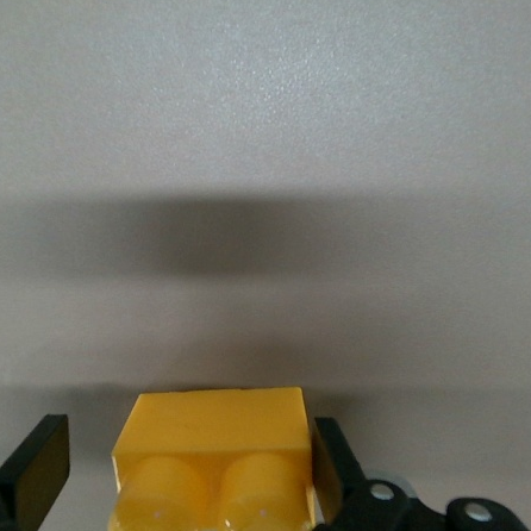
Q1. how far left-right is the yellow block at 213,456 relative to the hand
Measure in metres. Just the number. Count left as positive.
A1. -0.008

